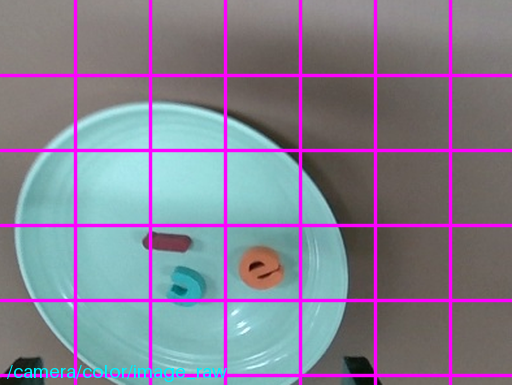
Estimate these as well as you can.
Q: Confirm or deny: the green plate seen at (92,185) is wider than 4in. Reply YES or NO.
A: YES
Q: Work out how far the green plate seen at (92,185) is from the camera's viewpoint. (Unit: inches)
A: approximately 11.8in
